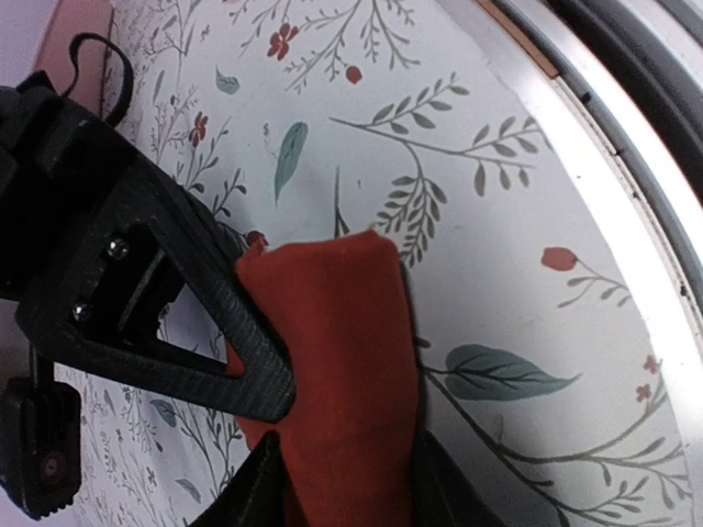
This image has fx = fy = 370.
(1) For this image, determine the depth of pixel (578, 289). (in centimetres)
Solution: 7.5 cm.
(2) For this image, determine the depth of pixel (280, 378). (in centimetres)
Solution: 8.8 cm.
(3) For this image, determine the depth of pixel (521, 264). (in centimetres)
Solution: 8.4 cm.
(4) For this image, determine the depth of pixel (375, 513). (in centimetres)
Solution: 7.3 cm.
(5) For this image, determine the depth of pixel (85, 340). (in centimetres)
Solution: 8.2 cm.
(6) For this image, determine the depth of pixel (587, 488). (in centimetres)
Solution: 6.7 cm.
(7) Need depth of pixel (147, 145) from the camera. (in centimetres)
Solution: 20.9 cm.
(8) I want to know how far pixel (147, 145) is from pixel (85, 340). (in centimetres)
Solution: 16.9 cm.
